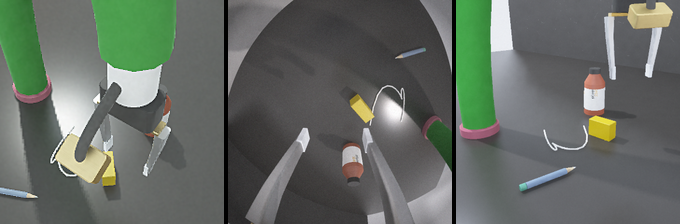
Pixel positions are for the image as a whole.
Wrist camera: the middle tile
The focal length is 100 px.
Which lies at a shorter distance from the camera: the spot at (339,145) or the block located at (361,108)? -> The block located at (361,108).
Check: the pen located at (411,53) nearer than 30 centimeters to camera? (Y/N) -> Y.
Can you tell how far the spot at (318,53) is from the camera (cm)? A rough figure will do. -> 20 centimeters.
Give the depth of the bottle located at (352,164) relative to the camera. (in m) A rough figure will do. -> 0.23 meters.
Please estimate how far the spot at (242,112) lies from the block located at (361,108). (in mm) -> 424 millimeters.
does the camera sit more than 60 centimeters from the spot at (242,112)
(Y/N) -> N.
